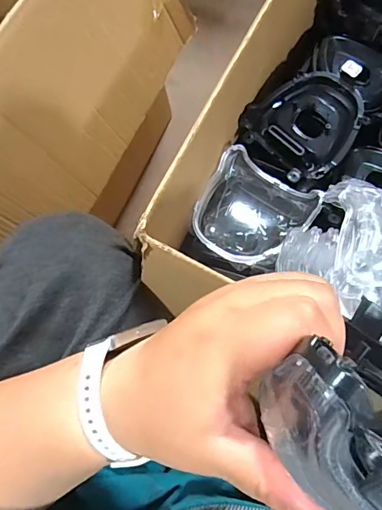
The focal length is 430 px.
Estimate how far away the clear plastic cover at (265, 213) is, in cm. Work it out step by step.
Endpoints: (222, 153), (317, 208)
Physical size ≈ 13.5 cm
Size in the image = √((317 − 222)² + (208 − 153)²) = 110 px
Distance = focal length × physical size / size in the image = 430 × 13.5 / 110 = 52.8 cm
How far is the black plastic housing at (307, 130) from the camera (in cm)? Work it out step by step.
Endpoints: (333, 74), (262, 163)
Physical size ≈ 14.5 cm
Size in the image = √((333 − 262)² + (163 − 74)²) = 114 px
Distance = focal length × physical size / size in the image = 430 × 14.5 / 114 = 54.7 cm
